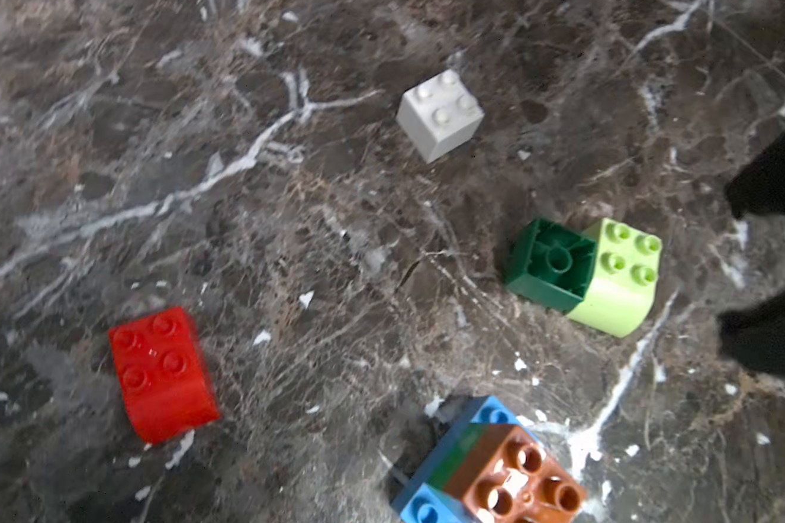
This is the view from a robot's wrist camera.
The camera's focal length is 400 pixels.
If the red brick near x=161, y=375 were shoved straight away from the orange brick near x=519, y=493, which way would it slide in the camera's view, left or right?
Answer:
left
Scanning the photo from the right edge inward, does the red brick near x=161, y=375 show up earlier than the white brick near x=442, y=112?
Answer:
no
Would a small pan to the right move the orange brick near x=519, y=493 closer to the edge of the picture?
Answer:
no
